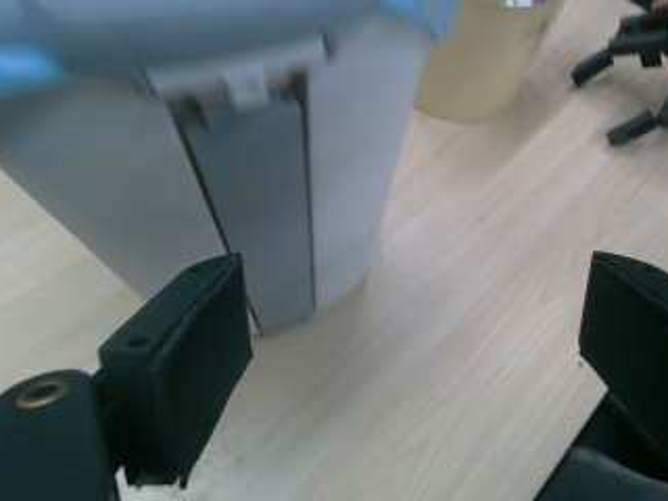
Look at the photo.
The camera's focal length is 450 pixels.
**Question:** Any idea how far the spot at <439, 337> is from the spot at <172, 470>? Report lengths in centimetres.
**Answer:** 27.2 cm.

**Question:** Compute the norm of the vector from the spot at <197, 21> to the spot at <303, 107>. Report lengths in centimetres.
**Answer:** 5.2 cm.

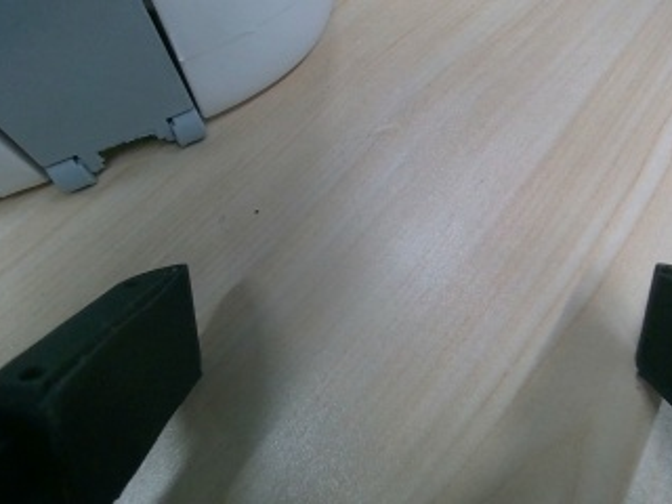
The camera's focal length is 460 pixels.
**Question:** Any idea how far the spot at <605, 198> is from the spot at <387, 244>? Report lengths in centimetres.
**Answer:** 5.9 cm.

**Question:** Compute the norm of the vector from the spot at <492, 299> to the spot at <190, 93>. Report lengths in centimetres.
**Answer:** 9.2 cm.

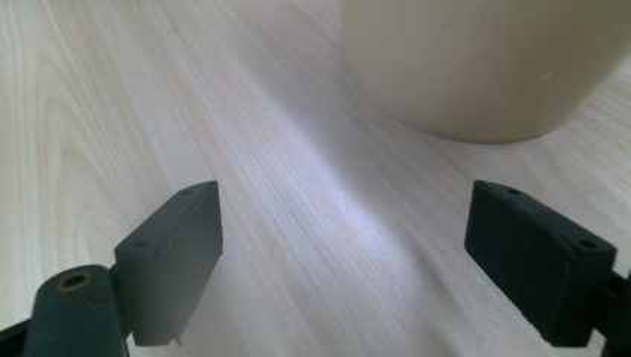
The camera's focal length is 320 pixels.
**Question:** Any idea how far the spot at <252, 27> is from the spot at <340, 37>? Report lengths in centimetres.
**Answer:** 5.6 cm.

**Question:** Compute the norm of the vector from the spot at <549, 97> to the spot at <383, 55>. Report lengths in centimetres.
**Answer:** 6.7 cm.

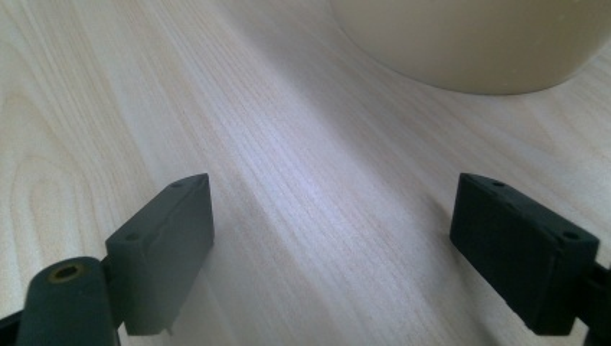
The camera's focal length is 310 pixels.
**Question:** Any idea how far the spot at <480, 59> is from the spot at <353, 131>? Report lengths in centimetres.
**Answer:** 5.4 cm.

**Question:** Compute the norm of the vector from the spot at <118, 65> to the spot at <228, 38>. Report lengths in centimetres.
**Answer:** 5.1 cm.

